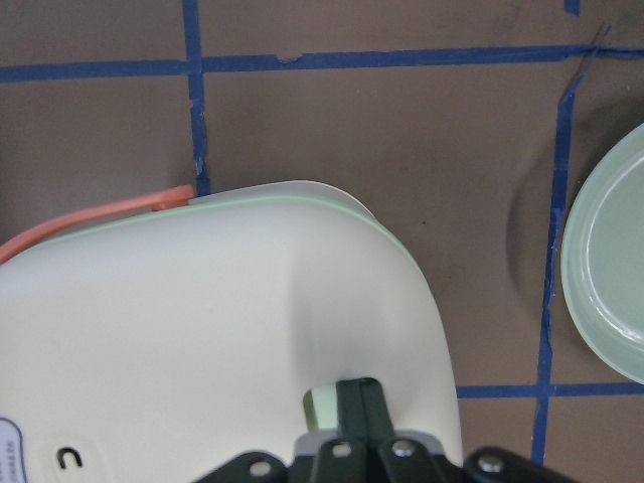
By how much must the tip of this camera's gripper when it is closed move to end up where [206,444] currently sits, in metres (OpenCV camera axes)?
(-0.053, 0.011, 0.001)

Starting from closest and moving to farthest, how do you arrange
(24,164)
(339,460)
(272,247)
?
(339,460)
(272,247)
(24,164)

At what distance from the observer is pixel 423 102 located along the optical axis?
311 millimetres

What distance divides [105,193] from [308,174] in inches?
5.62

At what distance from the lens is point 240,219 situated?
0.161 metres

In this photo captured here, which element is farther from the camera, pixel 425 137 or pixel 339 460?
pixel 425 137

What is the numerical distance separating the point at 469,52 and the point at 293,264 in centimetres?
22.5

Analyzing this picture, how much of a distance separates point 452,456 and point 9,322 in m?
0.162

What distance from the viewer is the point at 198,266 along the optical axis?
6.09 inches

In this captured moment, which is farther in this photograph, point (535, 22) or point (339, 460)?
point (535, 22)

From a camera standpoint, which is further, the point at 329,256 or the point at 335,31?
the point at 335,31

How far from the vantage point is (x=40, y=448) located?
0.526 ft

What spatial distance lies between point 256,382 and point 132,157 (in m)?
0.223

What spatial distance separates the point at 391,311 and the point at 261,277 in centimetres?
4.5

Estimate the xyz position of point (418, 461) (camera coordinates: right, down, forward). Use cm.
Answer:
(2.1, 5.2, 10.9)

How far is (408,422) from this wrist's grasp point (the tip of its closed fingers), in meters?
0.017

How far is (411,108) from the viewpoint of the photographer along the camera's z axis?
312 mm

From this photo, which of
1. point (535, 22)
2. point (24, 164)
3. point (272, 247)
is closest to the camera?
point (272, 247)

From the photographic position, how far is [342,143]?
1.039ft

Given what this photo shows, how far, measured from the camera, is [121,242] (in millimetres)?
161

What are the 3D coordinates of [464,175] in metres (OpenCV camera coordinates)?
(0.094, -0.043, 0.320)

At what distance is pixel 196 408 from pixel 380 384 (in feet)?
0.208

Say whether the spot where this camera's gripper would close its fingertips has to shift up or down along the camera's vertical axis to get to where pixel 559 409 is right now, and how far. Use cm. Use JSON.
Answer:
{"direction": "down", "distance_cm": 7.1}

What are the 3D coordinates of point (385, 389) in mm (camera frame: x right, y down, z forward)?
(20, 51, 158)

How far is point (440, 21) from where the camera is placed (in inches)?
11.83

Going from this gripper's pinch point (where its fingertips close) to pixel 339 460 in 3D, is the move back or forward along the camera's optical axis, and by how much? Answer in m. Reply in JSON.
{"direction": "back", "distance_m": 0.050}

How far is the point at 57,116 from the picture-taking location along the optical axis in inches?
12.36
